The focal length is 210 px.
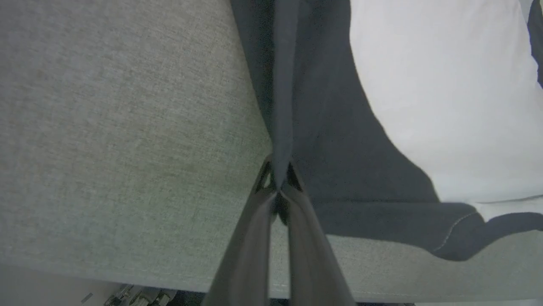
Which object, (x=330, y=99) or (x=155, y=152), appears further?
(x=330, y=99)

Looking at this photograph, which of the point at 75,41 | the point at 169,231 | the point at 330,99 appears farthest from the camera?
the point at 330,99

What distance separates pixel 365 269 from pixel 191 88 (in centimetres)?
20.3

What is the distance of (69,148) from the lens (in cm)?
10.5

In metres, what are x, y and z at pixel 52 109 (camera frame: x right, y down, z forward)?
(-0.108, -0.018, 0.100)

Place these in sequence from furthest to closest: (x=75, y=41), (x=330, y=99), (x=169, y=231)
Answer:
(x=330, y=99) → (x=169, y=231) → (x=75, y=41)

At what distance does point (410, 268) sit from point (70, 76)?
0.982 feet

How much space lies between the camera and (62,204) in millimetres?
105

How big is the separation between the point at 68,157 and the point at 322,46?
0.159 meters

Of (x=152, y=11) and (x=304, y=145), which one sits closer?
(x=152, y=11)

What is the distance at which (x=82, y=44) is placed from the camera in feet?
0.319

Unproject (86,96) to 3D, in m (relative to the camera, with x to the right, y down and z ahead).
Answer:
(-0.094, -0.025, 0.105)

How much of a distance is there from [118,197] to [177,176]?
33 mm

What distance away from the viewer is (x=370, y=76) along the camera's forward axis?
0.156 m

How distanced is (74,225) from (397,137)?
0.719 ft

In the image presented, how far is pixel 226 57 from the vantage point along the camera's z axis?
0.389ft

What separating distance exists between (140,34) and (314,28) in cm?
10.2

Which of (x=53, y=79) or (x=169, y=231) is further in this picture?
(x=169, y=231)

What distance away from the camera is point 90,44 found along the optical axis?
9.8cm

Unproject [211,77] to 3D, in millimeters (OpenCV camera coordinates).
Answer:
(-33, -39, 118)

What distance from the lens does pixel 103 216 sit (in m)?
0.113

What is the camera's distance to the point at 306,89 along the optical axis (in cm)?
14.0

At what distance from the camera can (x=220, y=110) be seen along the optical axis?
0.408 feet
